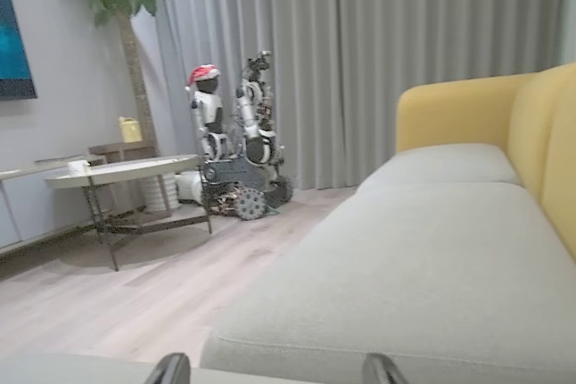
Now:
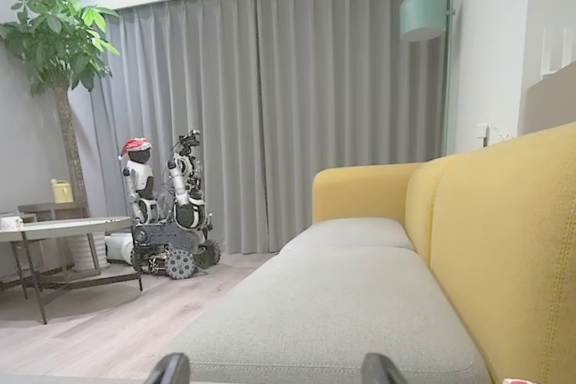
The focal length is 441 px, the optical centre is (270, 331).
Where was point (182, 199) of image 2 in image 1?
[251, 131]
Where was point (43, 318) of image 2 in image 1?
[114, 265]
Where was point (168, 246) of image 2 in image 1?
[237, 184]
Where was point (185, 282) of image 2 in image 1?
[256, 224]
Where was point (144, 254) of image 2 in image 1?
[214, 193]
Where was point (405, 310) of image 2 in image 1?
[516, 275]
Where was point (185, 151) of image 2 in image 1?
[255, 76]
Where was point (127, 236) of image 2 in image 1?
[196, 175]
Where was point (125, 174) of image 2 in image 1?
[193, 106]
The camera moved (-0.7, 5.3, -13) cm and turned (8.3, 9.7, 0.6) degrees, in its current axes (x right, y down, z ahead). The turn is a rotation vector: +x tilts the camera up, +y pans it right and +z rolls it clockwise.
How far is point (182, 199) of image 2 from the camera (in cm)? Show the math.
Match in image 1: (251, 131)
Lens distortion: small
Corrected for the turn = (251, 131) rotated by (-8.3, -9.7, -0.6) degrees = (176, 201)
Shift in x = 176 − 182 = -6 px, too small to triangulate
Depth ≈ 295.6 cm
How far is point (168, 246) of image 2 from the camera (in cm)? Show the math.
Match in image 1: (237, 184)
Lens distortion: small
Corrected for the turn = (237, 184) rotated by (-8.3, -9.7, -0.6) degrees = (162, 250)
Shift in x = 162 − 168 = -6 px, too small to triangulate
Depth ≈ 312.5 cm
